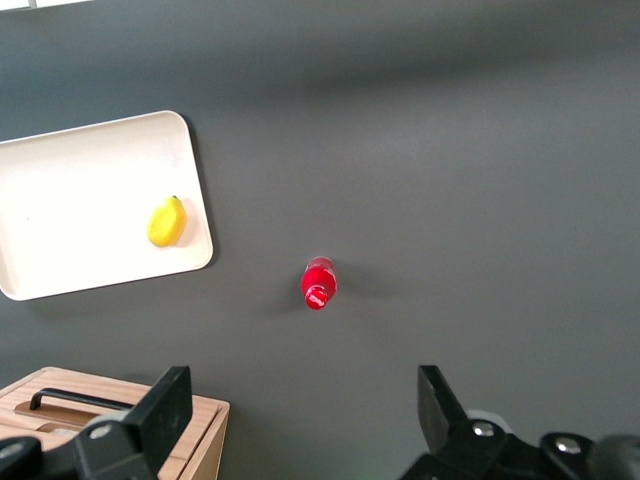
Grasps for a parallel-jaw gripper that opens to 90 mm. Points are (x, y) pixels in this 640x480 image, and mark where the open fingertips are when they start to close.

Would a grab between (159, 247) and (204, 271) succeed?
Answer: No

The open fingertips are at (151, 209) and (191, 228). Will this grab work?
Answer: Yes

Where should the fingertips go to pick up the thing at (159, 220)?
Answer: [[153, 207], [186, 239]]

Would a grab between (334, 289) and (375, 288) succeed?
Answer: No

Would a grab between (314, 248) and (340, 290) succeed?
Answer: No

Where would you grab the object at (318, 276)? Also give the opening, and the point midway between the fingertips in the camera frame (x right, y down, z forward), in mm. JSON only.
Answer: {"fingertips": [[296, 287], [338, 287]], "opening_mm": 59, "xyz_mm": [-10, 66, 544]}

